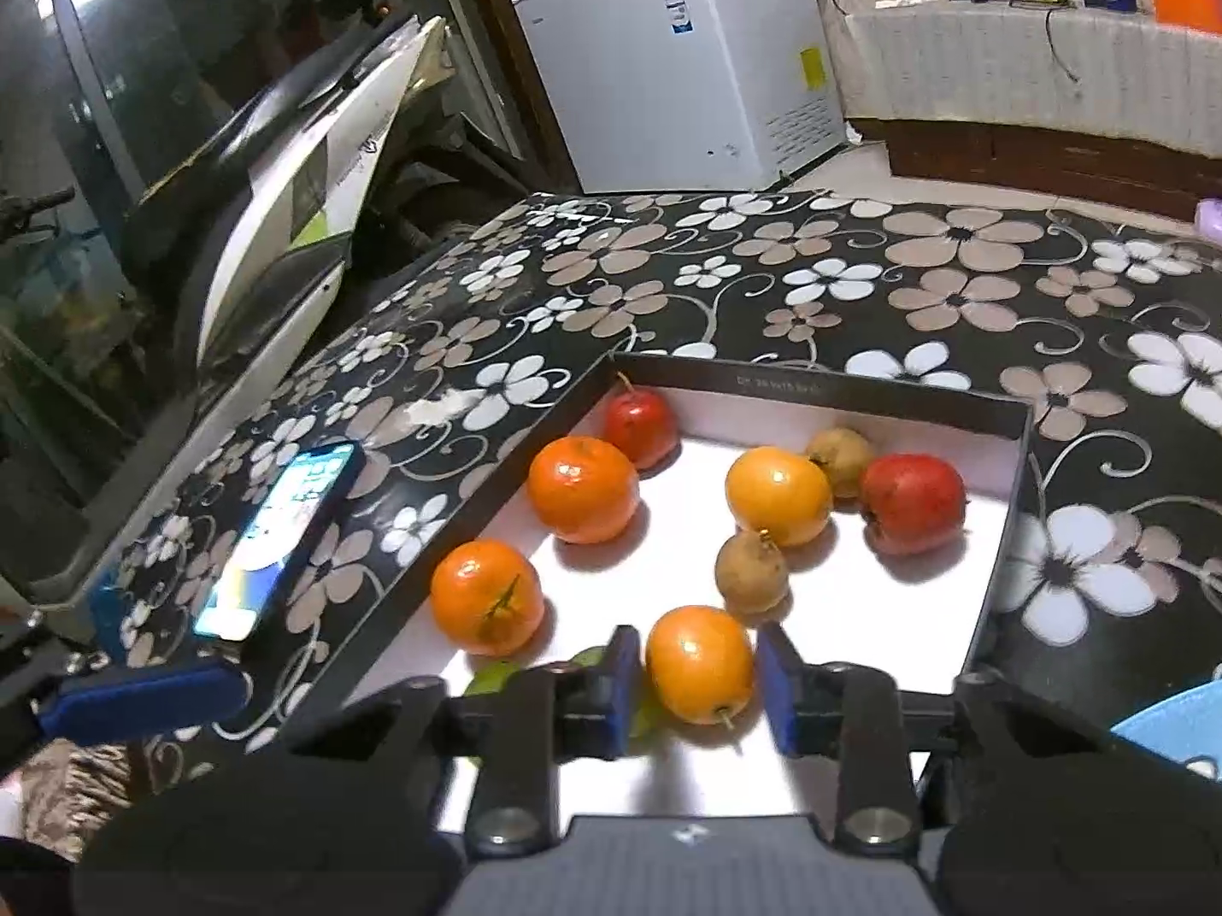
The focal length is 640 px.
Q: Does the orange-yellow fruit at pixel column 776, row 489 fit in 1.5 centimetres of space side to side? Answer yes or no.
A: No.
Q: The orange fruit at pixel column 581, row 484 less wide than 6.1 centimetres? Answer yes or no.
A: Yes.
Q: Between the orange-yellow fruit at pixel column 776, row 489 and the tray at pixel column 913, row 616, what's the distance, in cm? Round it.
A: 6
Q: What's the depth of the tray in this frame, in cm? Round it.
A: 18
